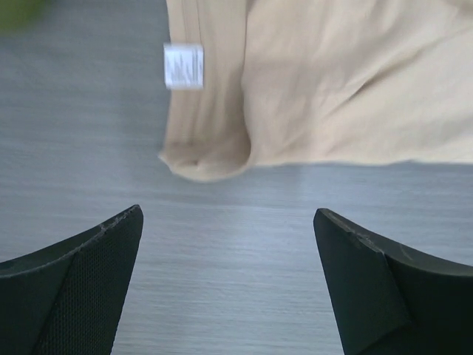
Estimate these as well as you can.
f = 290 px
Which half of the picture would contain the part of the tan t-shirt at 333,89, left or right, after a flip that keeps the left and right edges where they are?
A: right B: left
A: right
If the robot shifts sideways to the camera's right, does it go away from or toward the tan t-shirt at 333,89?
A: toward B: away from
A: toward
